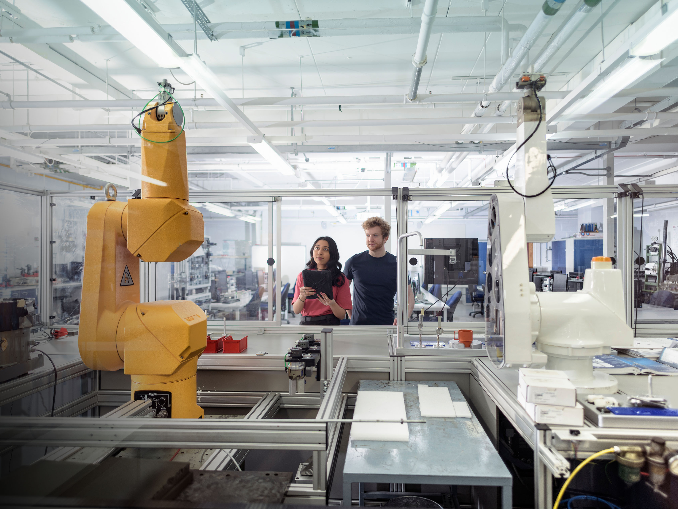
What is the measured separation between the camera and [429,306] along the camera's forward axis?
11.3ft

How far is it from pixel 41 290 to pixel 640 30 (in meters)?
3.33

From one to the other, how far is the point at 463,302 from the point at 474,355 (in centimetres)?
615

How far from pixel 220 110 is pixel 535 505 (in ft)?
14.6

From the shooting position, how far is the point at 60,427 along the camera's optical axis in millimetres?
903

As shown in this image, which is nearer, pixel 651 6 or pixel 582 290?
pixel 582 290

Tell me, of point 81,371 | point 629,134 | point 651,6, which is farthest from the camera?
point 629,134

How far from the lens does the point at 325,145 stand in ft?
12.6

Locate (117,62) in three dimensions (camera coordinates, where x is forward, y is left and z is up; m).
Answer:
(3.06, 1.95, 1.69)

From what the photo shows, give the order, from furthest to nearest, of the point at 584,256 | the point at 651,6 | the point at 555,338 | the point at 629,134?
the point at 584,256 > the point at 629,134 > the point at 651,6 > the point at 555,338

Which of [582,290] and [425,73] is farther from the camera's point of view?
[425,73]

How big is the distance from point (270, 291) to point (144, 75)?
8.35 feet

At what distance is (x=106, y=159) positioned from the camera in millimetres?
4518

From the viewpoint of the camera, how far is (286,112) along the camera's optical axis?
13.7ft

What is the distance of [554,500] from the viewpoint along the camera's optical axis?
1247 millimetres

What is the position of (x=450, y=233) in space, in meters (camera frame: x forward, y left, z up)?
(9.37, -3.15, 0.58)

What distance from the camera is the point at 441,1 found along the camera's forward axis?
2.17 meters

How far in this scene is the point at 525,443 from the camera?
1.56 m

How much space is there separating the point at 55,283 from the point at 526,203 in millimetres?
2670

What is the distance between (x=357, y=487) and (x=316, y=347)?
2.30 ft

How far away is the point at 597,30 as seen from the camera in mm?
2446

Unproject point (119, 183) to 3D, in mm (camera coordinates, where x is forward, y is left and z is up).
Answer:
(1480, 931, 305)

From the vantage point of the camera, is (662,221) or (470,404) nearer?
(470,404)
